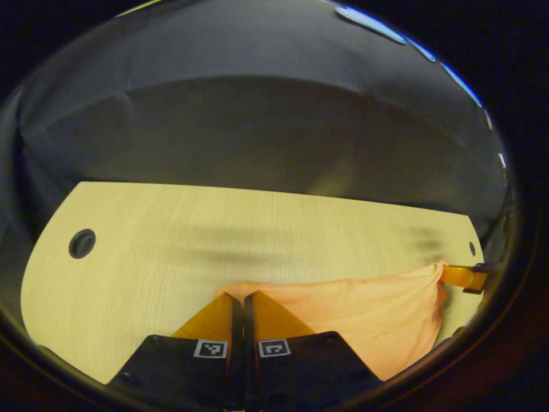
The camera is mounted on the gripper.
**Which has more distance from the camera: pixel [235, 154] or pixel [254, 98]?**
Pixel [235, 154].

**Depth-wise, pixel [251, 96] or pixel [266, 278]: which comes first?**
Pixel [251, 96].

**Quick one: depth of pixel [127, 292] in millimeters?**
About 139 mm.

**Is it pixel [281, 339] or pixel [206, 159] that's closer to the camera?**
Pixel [281, 339].

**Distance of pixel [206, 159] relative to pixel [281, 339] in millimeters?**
About 237 mm.

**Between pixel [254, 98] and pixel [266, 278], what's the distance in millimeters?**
About 223 mm.

